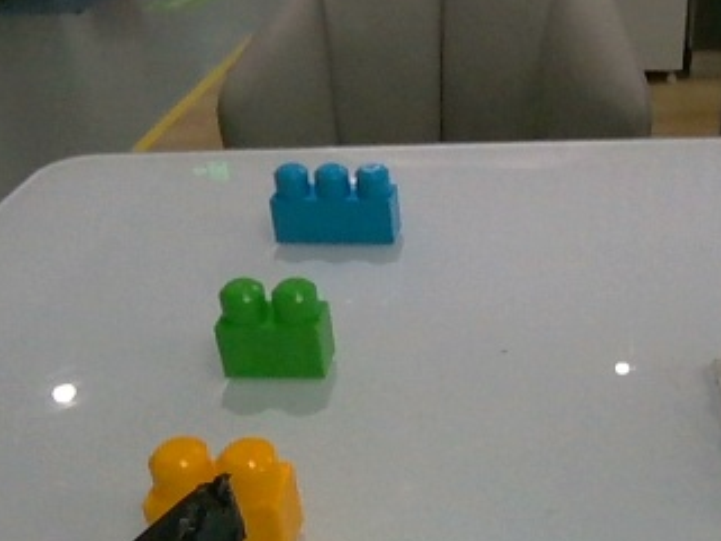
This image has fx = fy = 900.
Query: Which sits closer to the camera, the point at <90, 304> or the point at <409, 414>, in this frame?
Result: the point at <409, 414>
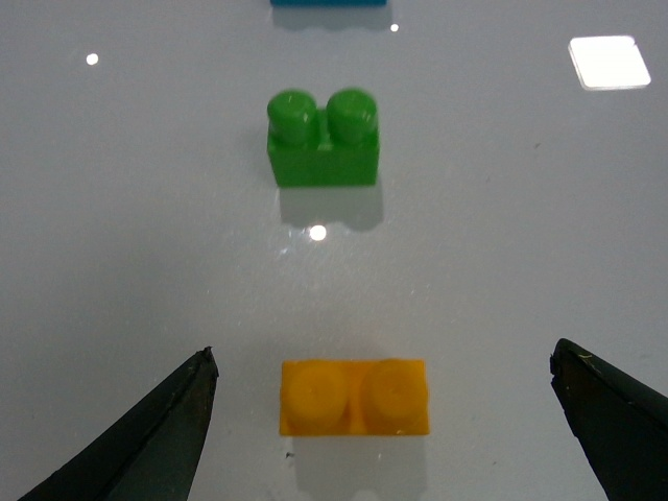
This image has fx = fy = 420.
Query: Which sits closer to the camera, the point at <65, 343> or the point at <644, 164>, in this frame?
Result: the point at <65, 343>
